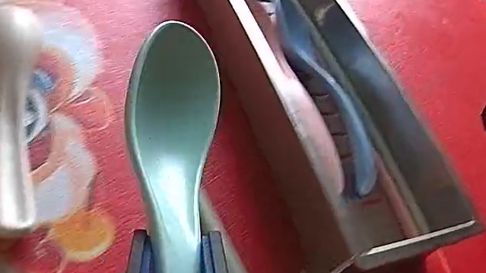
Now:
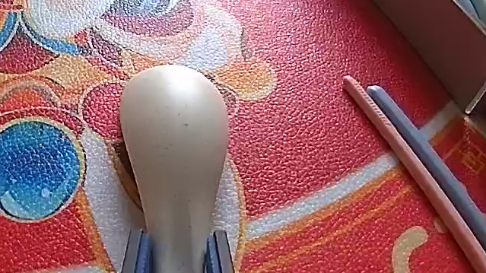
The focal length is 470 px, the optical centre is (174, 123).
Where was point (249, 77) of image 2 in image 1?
[84, 234]
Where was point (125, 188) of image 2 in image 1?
out of view
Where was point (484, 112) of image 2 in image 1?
out of view
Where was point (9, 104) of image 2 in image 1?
out of view
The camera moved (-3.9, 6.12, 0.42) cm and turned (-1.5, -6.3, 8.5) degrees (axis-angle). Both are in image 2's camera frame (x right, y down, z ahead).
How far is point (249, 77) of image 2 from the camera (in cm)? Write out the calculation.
In image 1: (84, 234)
Lens distortion: small
Without the rotation = (84, 234) rotated by (1.5, 6.3, -8.5) degrees = (153, 228)
Disparity in y = 228 - 77 = 151 px
Pixels from centre = 228 - 123 = 105 px
Depth = (focal length * move down - pixels from centre * move ahead) / disparity = (470 * 6.12 - 105 * 0.42) / 151 = (2876.4 - 44.1) / 151 = 2832.3 / 151 = 18.8 cm
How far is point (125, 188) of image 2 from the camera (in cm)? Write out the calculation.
In image 1: out of view, so can't triangulate
Estimated depth: about 14.6 cm
